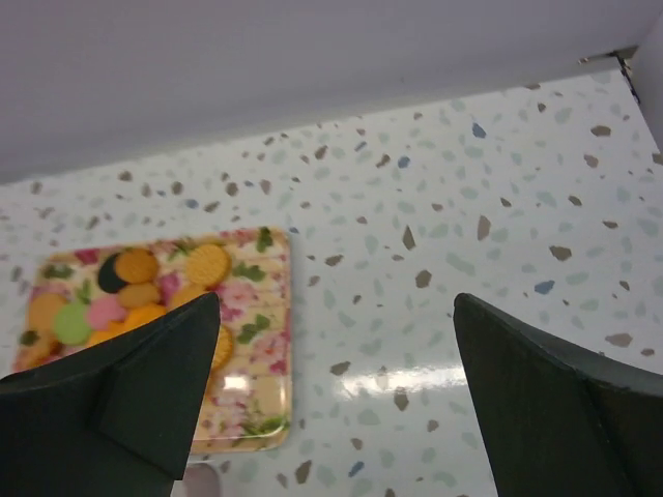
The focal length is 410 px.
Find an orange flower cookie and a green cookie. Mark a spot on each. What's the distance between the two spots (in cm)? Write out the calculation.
Orange flower cookie: at (224, 354), depth ≈ 38.5 cm
Green cookie: at (73, 330), depth ≈ 41.7 cm
Gap across the image ≈ 16.8 cm
Depth gap = 41.7 − 38.5 = 3.2 cm
Straight-line distance = √(gap across the image² + depth gap²) = √(16.8² + 3.2²) = 17.1 cm
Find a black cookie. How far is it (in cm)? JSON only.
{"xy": [109, 282], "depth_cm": 43.0}
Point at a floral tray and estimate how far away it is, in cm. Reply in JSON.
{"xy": [244, 411], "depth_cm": 37.4}
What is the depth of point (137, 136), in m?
0.506
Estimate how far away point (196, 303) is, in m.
0.132
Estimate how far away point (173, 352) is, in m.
0.109
